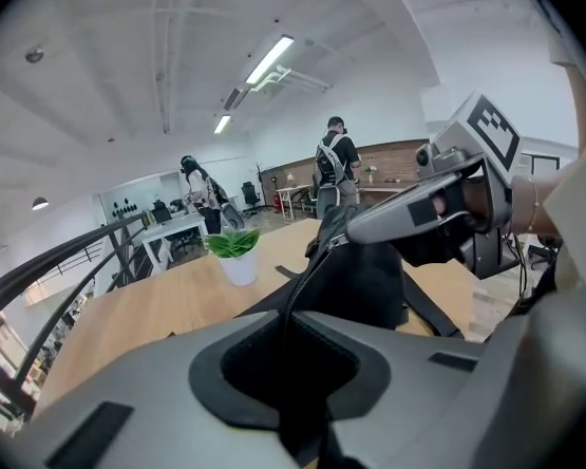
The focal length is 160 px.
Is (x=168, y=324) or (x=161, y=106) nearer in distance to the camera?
(x=168, y=324)

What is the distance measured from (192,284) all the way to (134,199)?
263.18 inches

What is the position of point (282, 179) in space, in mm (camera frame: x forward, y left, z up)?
(4545, 300, 1637)

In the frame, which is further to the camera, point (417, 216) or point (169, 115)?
point (169, 115)

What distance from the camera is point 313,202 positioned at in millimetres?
3513

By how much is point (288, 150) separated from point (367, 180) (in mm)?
2249

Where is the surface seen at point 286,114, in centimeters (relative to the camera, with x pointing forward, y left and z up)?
(357.2, 12.6, 311.6)

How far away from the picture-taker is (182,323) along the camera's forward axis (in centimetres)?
28.6

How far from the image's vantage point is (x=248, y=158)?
5300 millimetres

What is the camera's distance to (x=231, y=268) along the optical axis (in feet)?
1.239

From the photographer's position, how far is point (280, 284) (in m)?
0.397

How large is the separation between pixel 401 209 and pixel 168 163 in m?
6.173

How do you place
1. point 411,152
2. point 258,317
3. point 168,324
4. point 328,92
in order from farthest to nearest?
point 328,92, point 411,152, point 168,324, point 258,317

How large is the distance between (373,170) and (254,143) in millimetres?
3987

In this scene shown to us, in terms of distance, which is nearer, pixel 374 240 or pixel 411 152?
pixel 374 240

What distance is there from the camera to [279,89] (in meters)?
2.927

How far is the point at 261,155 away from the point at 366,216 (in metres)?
5.479

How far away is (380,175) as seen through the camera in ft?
8.746

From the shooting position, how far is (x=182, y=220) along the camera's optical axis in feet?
6.435

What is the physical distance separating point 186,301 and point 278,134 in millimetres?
4735

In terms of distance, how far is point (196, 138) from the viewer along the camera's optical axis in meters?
4.311

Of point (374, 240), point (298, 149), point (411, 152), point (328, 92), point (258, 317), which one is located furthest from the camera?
point (298, 149)

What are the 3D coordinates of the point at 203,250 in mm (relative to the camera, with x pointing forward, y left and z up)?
(2737, 1686, -312)
